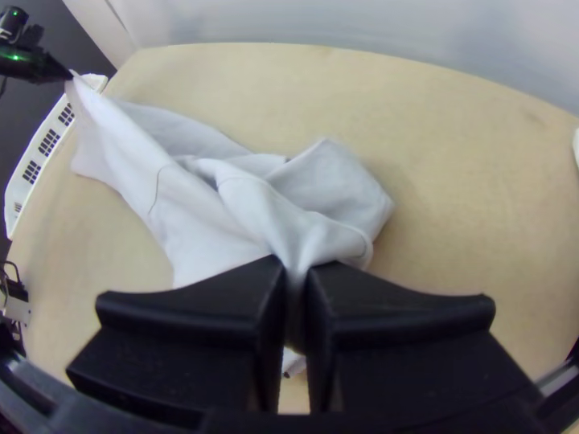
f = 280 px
Compare the depth of the point at (x=316, y=80) and the point at (x=483, y=275). Which is farther? Reply in plain English.
=> Looks like the point at (x=316, y=80).
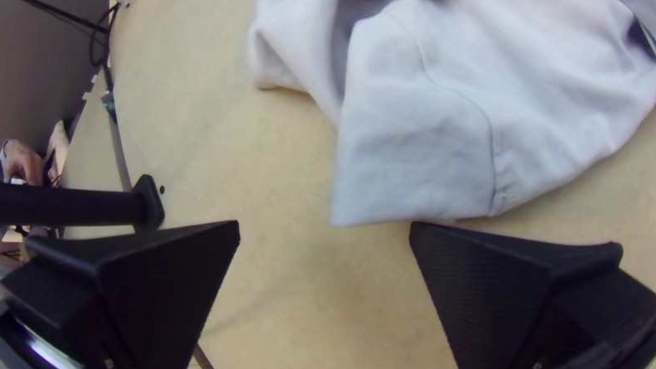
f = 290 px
Compare the depth of the point at (x=455, y=345) and the point at (x=253, y=137). Which is farther? Reply in plain English.
=> Looks like the point at (x=253, y=137).
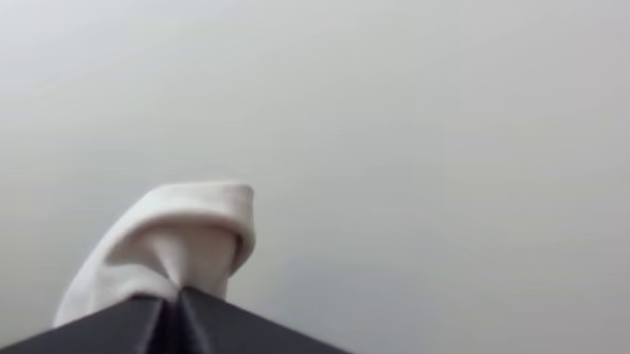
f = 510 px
Compare the depth of the point at (x=33, y=220) and the point at (x=564, y=3). Which is farther? Reply in plain English.
=> Looks like the point at (x=33, y=220).
